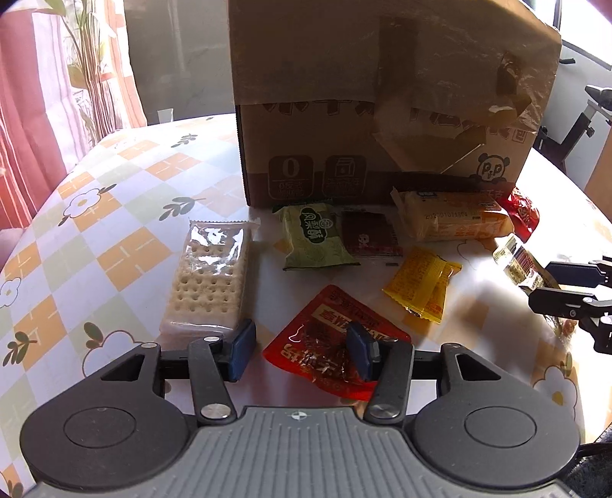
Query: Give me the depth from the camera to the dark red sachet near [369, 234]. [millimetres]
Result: 226 mm.
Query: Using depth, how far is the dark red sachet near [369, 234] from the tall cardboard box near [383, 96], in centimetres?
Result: 10.9 cm.
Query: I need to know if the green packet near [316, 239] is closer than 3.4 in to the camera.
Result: No.
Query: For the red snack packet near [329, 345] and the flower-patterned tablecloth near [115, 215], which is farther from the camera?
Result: The flower-patterned tablecloth.
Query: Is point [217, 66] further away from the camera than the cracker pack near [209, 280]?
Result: Yes.
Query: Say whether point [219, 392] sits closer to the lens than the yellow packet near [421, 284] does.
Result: Yes.
